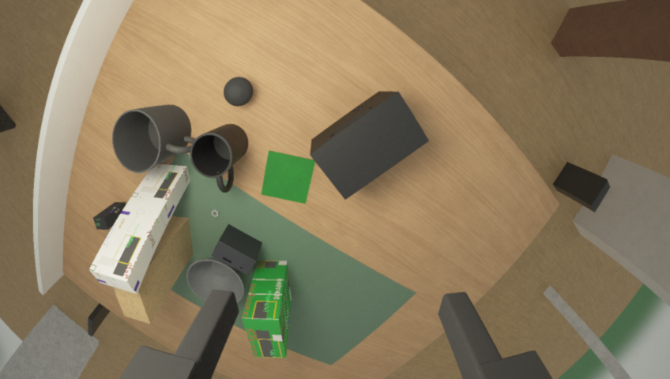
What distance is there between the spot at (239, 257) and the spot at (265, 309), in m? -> 0.10
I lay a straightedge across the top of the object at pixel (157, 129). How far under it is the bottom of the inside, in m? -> 0.10
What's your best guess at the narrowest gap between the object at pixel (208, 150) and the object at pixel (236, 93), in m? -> 0.03
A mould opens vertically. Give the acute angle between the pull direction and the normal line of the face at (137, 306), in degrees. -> 0
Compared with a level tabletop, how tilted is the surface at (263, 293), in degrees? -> 90
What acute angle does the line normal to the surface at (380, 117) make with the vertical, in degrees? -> 0
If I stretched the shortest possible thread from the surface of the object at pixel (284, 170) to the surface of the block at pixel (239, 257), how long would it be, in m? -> 0.09
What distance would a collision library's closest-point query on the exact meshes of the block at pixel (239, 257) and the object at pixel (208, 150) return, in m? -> 0.09
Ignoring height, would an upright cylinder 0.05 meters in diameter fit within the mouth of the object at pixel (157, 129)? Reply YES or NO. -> YES
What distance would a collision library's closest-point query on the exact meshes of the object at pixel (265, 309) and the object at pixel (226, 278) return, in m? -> 0.02
